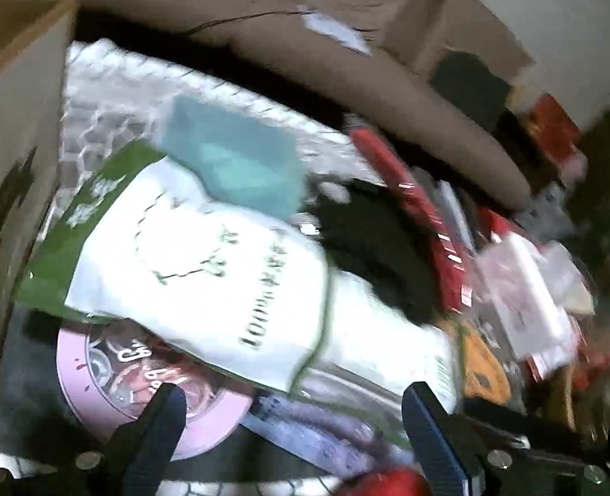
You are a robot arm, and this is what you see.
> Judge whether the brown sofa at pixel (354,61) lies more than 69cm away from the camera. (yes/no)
yes
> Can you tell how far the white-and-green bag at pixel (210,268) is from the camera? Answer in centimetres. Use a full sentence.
The distance from the camera to the white-and-green bag at pixel (210,268) is 16.3cm.
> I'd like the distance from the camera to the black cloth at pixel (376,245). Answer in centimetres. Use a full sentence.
The distance between the lens and the black cloth at pixel (376,245) is 26.4cm.
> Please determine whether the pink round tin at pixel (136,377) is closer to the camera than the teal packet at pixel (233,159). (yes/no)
yes
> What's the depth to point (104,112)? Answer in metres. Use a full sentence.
Relative to the camera, point (104,112) sits at a depth of 0.303m.
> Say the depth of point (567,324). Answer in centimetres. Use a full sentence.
Point (567,324) is at a depth of 40.8cm.
